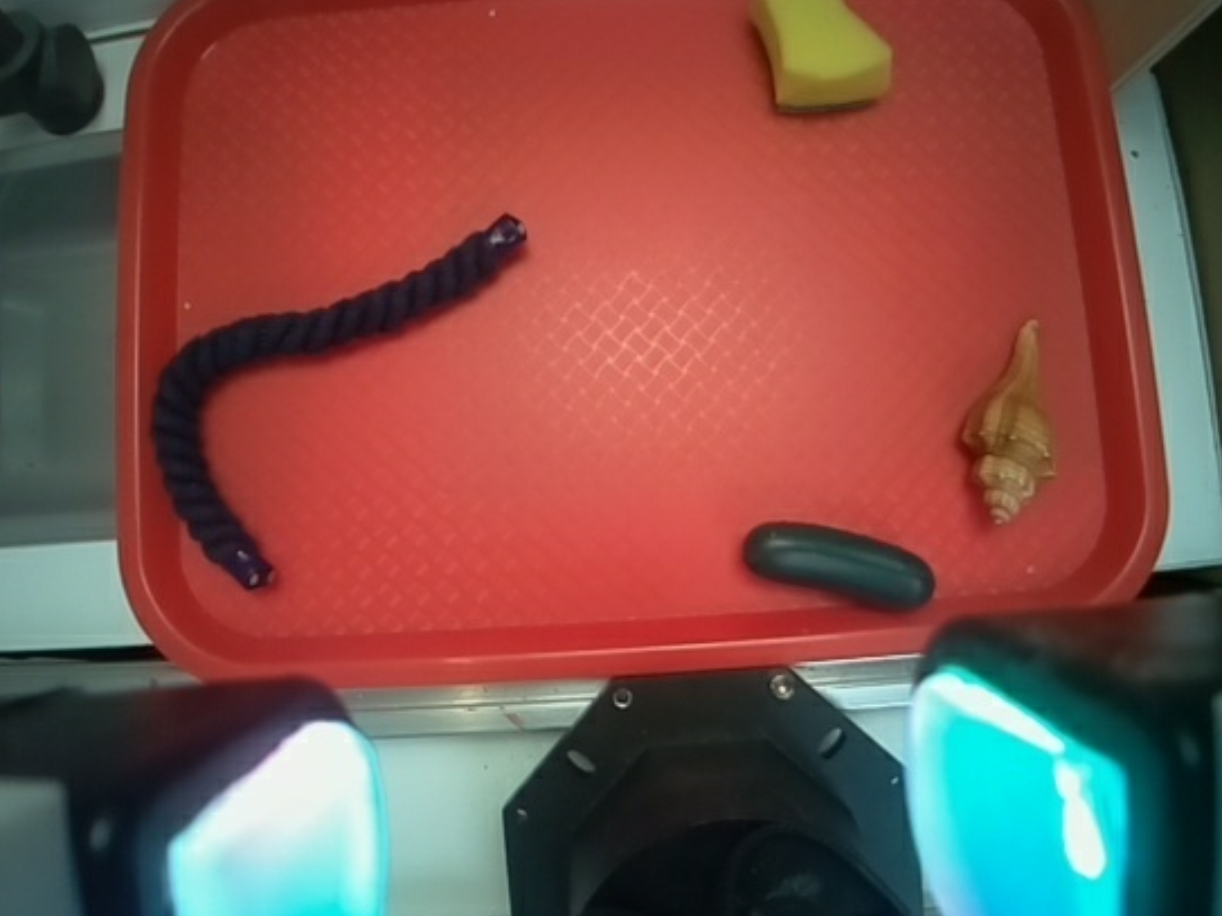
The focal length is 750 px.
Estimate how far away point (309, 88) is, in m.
0.295
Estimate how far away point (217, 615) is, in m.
0.276
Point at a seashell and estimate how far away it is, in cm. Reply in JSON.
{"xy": [1007, 428], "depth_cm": 27.7}
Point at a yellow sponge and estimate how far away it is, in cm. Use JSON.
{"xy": [820, 39], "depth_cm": 28.4}
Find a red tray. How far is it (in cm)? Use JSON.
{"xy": [644, 624], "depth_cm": 27.7}
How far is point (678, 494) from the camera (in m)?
0.285
